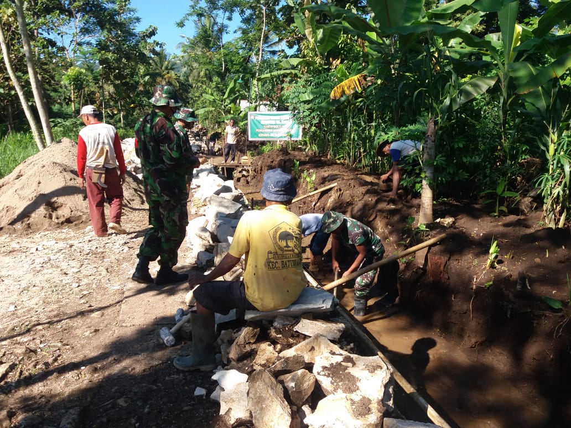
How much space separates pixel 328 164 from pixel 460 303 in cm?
564

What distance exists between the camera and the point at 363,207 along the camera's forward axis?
5.91 metres

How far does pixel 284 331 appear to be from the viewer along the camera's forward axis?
8.76 ft

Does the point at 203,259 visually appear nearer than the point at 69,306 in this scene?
No

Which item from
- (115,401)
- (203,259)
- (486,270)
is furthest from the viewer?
(203,259)

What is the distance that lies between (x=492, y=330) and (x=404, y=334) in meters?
0.87

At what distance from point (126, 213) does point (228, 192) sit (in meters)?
1.98

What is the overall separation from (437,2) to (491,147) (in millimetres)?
13761

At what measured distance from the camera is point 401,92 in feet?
18.8

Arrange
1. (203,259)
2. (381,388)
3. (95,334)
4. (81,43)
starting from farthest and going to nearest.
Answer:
(81,43), (203,259), (95,334), (381,388)

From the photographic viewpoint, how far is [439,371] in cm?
359

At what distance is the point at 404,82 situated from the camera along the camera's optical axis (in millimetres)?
5523

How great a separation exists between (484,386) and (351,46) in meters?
7.41

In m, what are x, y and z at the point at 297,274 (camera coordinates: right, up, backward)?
(0.08, -0.40, -2.58)

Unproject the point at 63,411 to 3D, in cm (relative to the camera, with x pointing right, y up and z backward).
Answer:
(-131, -116, -233)

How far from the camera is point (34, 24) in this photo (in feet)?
45.8

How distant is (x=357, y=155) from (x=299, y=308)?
21.0 ft

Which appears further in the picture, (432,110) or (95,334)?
(432,110)

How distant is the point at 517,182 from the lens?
5164mm

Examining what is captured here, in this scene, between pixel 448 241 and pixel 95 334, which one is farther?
pixel 448 241

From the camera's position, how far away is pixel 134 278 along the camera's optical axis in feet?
13.5

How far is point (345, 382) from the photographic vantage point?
2.09 meters

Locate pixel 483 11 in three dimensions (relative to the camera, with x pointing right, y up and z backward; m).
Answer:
(2.13, 2.18, -4.24)
